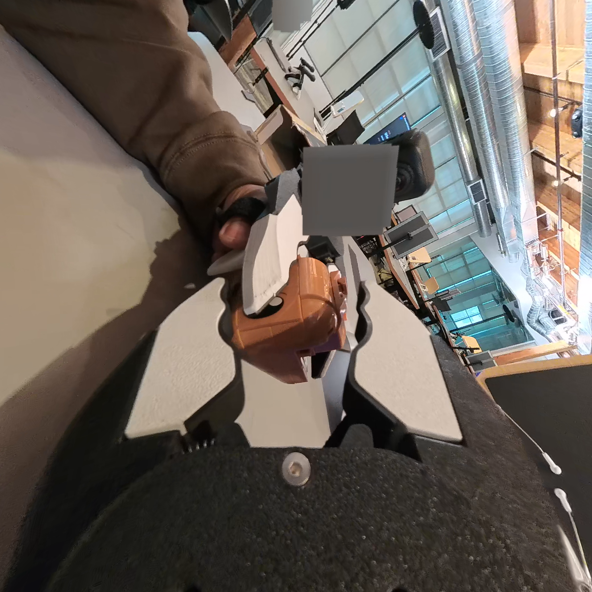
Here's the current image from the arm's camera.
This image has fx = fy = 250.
Which object lies further away from the lens, the spot at pixel x=470, y=354 or the spot at pixel x=457, y=117?
the spot at pixel x=457, y=117
Which object lies further away from the lens, the spot at pixel x=575, y=361 or the assembly located at x=288, y=333?
the spot at pixel x=575, y=361
Which object lies further away from the lens, the spot at pixel x=549, y=188 or the spot at pixel x=34, y=342?
the spot at pixel x=549, y=188
Which object lies further away from the lens, the spot at pixel x=546, y=66 or the spot at pixel x=397, y=398?
the spot at pixel x=546, y=66
What's the as-the-crow-flies distance from the spot at pixel x=549, y=188 to the assembly located at x=288, y=333?
6.08m
What distance separates the spot at pixel x=470, y=354 from the spot at pixel x=457, y=117?
4.60m
